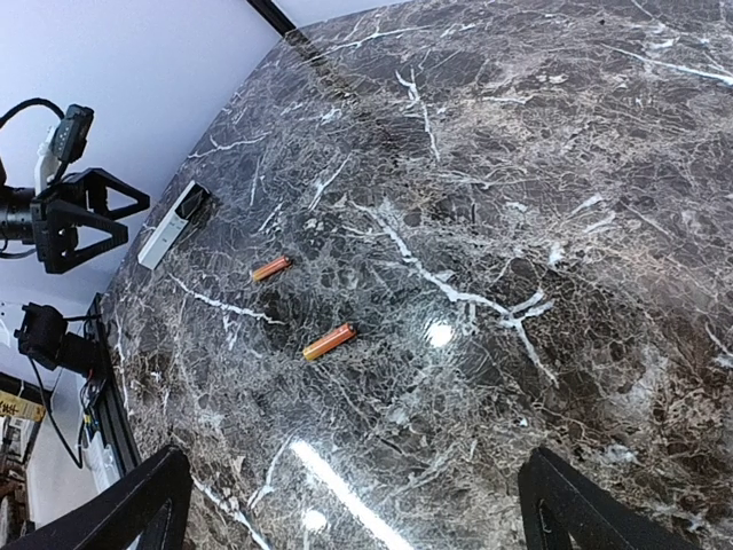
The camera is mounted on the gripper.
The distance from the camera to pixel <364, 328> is 27.6 centimeters.
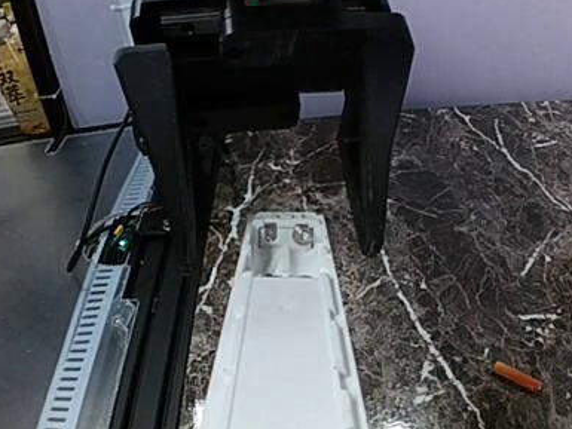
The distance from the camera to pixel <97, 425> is 37.8 centimeters.
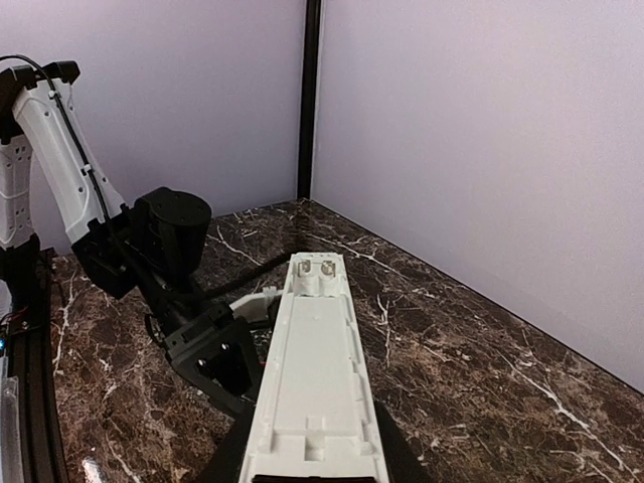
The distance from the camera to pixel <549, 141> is 46.2 centimeters.
